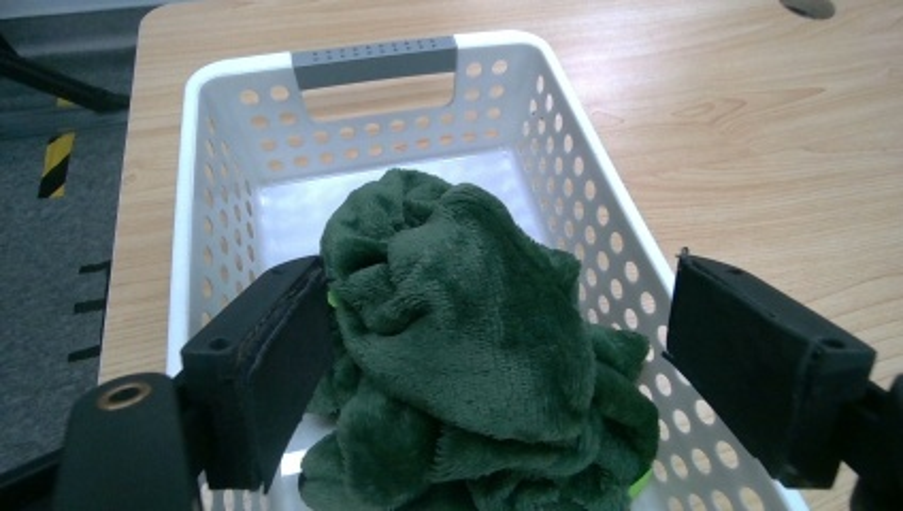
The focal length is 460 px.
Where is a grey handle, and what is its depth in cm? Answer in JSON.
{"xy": [373, 60], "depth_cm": 22.2}
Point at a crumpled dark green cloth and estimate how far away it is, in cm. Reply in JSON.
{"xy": [469, 352], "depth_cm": 13.5}
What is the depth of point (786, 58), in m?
0.362
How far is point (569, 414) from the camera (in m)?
0.137
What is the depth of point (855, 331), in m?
0.244
